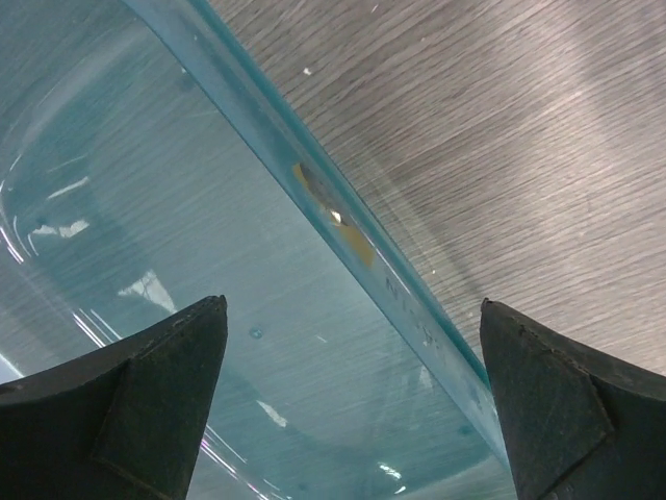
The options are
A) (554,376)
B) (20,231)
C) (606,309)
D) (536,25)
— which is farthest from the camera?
(20,231)

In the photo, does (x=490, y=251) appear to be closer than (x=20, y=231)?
Yes

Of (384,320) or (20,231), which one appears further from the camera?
(20,231)

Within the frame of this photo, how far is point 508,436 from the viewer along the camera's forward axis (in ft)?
0.39

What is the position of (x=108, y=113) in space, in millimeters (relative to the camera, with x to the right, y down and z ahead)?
(-107, -65, 220)

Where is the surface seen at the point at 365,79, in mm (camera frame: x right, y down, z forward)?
(14, -70, 185)

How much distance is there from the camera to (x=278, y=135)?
201 millimetres

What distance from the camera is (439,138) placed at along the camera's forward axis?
0.616 ft

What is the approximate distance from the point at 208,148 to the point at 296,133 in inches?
1.75

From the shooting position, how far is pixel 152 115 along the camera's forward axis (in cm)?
21.5

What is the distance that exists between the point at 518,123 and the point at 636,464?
0.475 feet

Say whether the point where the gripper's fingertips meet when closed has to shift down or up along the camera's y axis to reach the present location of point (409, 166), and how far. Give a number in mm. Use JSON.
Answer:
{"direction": "up", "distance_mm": 56}

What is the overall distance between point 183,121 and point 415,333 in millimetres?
154

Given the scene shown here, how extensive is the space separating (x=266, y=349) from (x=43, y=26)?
0.19 metres

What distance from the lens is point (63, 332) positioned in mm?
299

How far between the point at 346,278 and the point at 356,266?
0.033ft

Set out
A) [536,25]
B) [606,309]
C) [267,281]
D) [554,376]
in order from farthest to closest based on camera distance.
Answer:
[267,281], [606,309], [536,25], [554,376]

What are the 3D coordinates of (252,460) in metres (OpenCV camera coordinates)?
(-0.056, 0.147, 0.314)

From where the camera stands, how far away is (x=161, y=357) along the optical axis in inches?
4.04

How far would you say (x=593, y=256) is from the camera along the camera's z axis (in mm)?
194

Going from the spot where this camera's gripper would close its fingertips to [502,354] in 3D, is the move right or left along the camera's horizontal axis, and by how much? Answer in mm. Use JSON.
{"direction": "right", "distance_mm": 41}

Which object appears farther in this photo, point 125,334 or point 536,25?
point 125,334

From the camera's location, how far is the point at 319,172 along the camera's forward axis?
8.14 inches

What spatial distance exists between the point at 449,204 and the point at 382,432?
6.03 inches

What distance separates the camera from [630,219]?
0.18 metres

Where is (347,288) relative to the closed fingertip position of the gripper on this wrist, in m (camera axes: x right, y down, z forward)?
(0.001, 0.001, 0.082)

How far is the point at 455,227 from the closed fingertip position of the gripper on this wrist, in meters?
0.08
